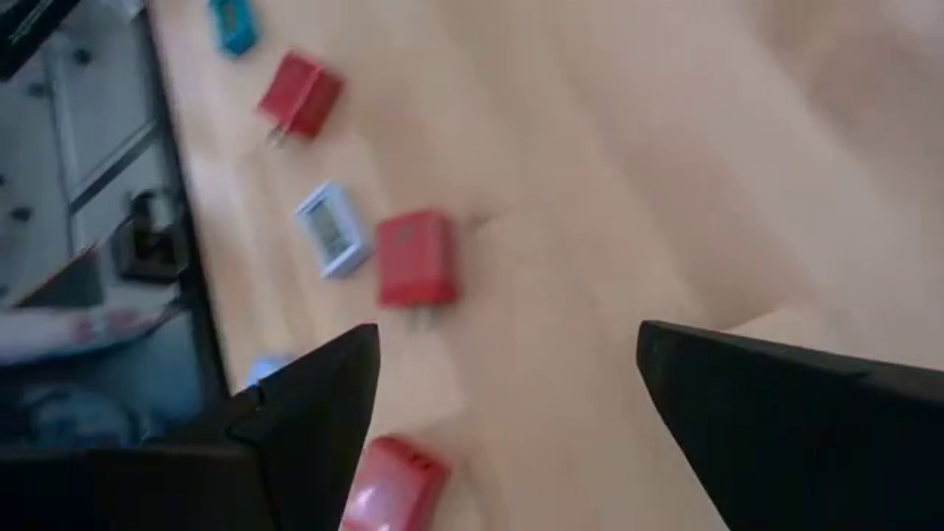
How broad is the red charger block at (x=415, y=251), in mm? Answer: 47 millimeters
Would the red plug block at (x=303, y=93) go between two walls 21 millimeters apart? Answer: Nope
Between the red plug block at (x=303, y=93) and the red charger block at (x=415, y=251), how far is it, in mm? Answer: 164 millimeters
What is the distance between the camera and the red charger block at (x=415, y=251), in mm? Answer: 290 millimeters
